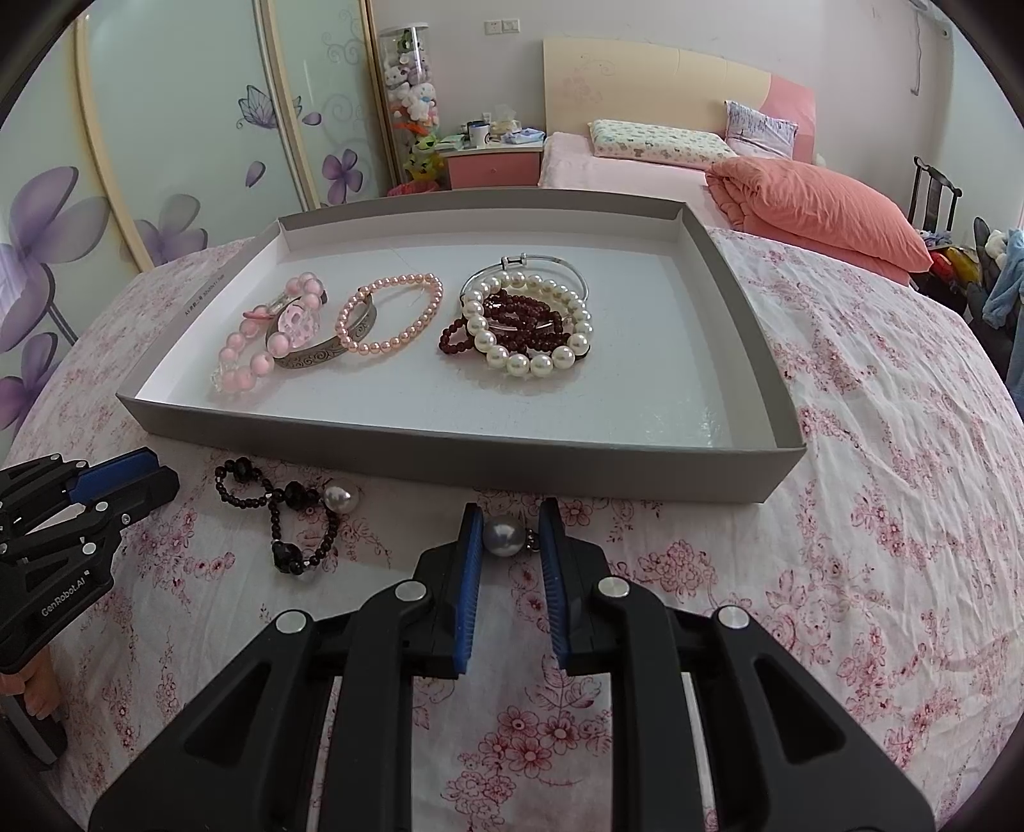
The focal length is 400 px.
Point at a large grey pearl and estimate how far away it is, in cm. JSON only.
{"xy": [503, 532], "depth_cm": 11.6}
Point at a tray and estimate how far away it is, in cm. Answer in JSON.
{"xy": [677, 406], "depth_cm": 15.4}
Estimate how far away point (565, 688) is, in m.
0.093
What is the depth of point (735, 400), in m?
0.149
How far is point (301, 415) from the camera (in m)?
0.164
